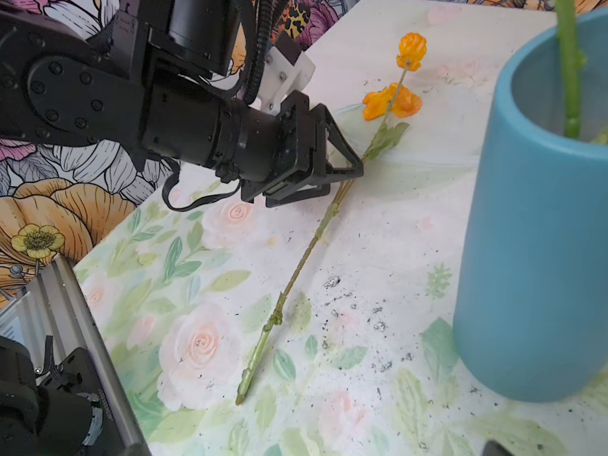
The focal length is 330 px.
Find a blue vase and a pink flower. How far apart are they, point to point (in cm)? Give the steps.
Blue vase: pixel (590, 222), depth ≈ 10.5 cm
Pink flower: pixel (340, 413), depth ≈ 29.1 cm
Gap in the image plane ≈ 14.6 cm
Depth gap = 29.1 - 10.5 = 18.6 cm
Straight-line distance = sqrt(gap in the image plane^2 + depth gap^2) = sqrt(14.6^2 + 18.6^2) = 23.6 cm
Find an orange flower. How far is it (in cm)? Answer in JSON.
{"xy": [412, 48], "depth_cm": 39.8}
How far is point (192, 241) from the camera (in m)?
0.461
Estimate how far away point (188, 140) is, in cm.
24.5
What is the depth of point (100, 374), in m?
0.401
